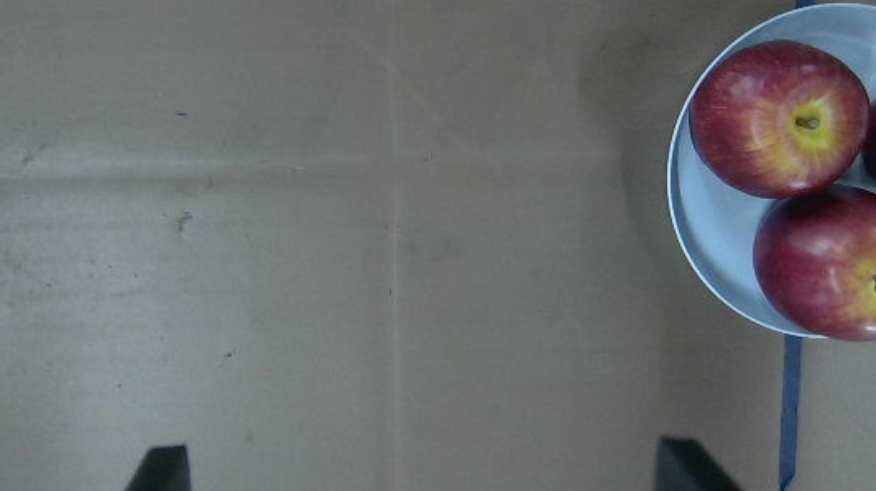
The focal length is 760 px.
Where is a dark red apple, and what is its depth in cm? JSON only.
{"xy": [779, 112], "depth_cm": 36.2}
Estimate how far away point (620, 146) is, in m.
0.435
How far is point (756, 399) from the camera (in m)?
0.449
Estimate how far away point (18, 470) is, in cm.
45.3
